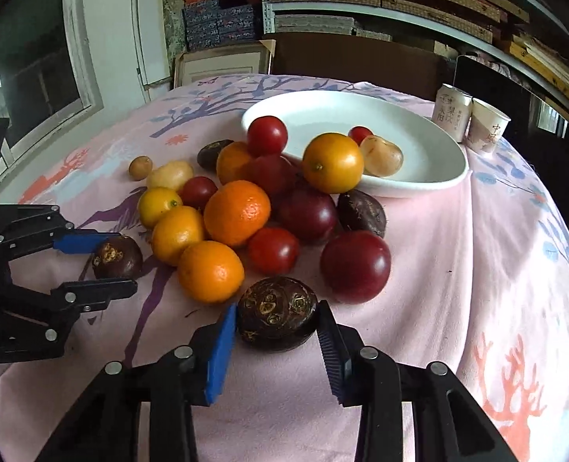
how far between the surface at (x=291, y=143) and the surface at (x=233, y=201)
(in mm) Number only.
146
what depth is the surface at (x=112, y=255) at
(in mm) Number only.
129
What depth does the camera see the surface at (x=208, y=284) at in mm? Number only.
115
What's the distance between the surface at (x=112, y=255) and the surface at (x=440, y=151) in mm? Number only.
339
